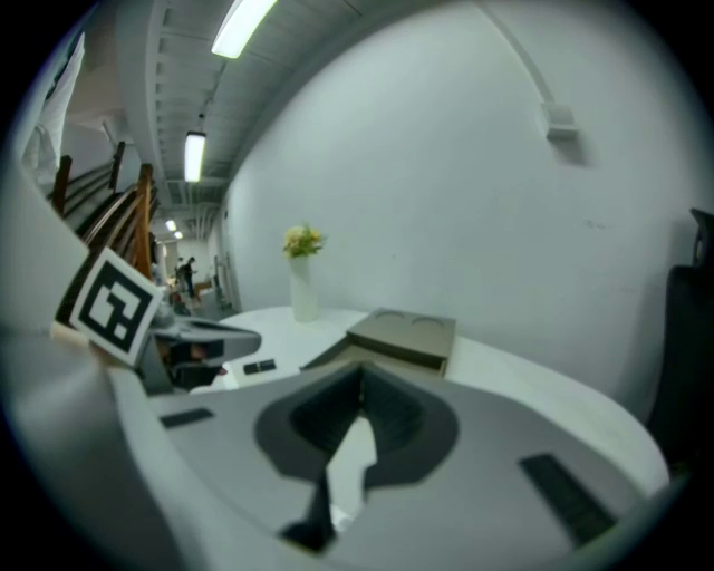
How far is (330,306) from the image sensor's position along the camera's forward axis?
0.806m

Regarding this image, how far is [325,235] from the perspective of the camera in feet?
2.445

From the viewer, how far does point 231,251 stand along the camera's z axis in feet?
7.257

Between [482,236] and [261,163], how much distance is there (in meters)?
1.660

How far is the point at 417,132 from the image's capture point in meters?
0.406

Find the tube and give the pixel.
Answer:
(260, 367)

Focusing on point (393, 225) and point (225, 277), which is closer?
point (393, 225)

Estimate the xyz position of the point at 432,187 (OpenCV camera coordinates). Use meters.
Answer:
(0.208, -0.273, 0.427)

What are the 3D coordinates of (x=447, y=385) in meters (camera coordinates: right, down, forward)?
(0.043, 0.051, 0.069)

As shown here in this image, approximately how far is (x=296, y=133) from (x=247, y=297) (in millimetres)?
1890

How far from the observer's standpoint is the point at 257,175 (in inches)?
47.97

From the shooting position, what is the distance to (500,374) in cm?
25.7

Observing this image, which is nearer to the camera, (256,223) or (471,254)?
(471,254)

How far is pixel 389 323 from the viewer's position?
1.395 feet

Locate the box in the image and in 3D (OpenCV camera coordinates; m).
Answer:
(408, 336), at (0.109, 0.122, 0.360)

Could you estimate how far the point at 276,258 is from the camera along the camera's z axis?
112.5 centimetres

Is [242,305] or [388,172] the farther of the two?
[242,305]

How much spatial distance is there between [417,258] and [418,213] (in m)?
0.136

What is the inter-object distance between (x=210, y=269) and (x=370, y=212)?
17.102 feet
